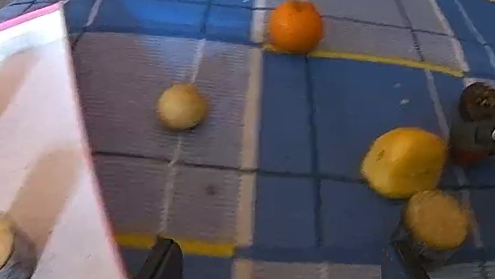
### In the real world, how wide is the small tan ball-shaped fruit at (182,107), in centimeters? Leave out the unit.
2.7

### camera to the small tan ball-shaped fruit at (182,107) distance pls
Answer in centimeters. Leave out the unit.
20.3

